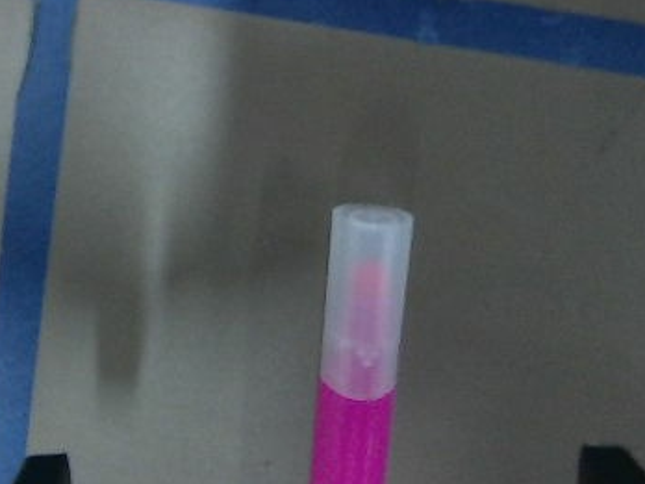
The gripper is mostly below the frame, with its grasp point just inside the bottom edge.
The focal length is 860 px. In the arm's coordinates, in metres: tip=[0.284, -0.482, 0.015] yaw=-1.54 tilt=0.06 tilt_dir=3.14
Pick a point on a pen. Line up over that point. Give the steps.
Pen: pixel (358, 460)
Where the gripper would land: (312, 417)
Gap right in the picture ≈ 0.010 m
Gap up in the picture ≈ -0.008 m
Picture right, in the arm's axes = (cos(yaw), sin(yaw)) = (cos(-1.54), sin(-1.54)) = (0.031, -1.000)
Picture up, in the arm's axes = (-sin(yaw), cos(yaw)) = (1.000, 0.031)
Move = gap right × picture right + gap up × picture up = 0.010 × (0.031, -1.000) + (-0.008) × (1.000, 0.031) = (-0.008, -0.010) m
Target = tip + move = (0.284, -0.482) + (-0.008, -0.010) = (0.276, -0.492) m
Length of the move = √((-0.008)² + (-0.010)²) = 0.013 m
Already lined up (within 0.02 m)? 0.013 < 0.02, so yes
